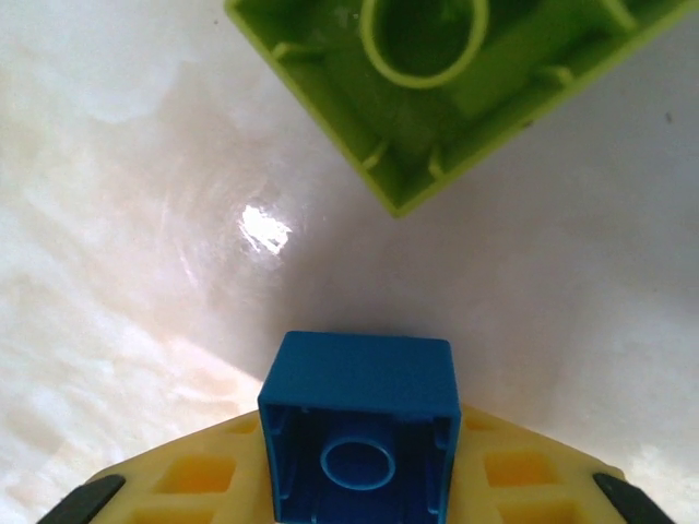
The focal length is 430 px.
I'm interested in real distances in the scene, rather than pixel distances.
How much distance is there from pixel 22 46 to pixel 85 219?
0.109 ft

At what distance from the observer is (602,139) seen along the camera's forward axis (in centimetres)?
6.5

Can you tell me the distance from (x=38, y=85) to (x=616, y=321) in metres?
0.115

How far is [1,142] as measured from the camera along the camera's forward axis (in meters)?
0.087

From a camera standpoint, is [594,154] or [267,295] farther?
[267,295]

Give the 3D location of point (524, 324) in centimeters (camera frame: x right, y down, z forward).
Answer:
(3.3, 1.1, 8.1)

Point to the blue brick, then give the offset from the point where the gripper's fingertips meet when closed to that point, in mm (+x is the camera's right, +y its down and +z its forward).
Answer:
(363,377), offset (2, -16, -20)

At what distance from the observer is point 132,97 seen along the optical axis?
3.03 inches

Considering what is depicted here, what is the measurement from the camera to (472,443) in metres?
0.073

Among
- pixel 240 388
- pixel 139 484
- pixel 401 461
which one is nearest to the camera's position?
pixel 139 484

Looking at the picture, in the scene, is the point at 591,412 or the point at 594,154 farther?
the point at 591,412

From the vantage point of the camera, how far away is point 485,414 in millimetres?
84

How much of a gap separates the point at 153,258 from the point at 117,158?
0.070ft

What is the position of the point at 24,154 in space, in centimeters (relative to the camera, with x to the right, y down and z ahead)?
(-6.6, -2.3, 8.7)

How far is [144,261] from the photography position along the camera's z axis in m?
0.093

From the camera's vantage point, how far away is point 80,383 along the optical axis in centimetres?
11.5

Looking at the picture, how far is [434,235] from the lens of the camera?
0.253ft

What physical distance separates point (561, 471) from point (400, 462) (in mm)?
30
